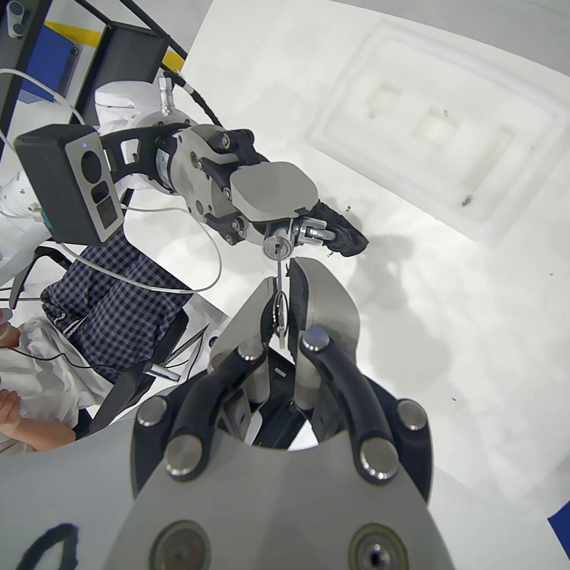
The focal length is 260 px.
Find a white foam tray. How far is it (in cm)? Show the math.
Location: (455, 134)
Opposite edges: (402, 197), (482, 60)
Apparent size = √((482 − 402)² + (197 − 60)²) = 159 px
Physical size ≈ 22.5 cm
Depth = focal length × physical size / apparent size = 260 × 22.5 / 159 = 36.8 cm
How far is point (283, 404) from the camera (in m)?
0.86
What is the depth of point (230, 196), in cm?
17.1
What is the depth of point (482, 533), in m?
0.89
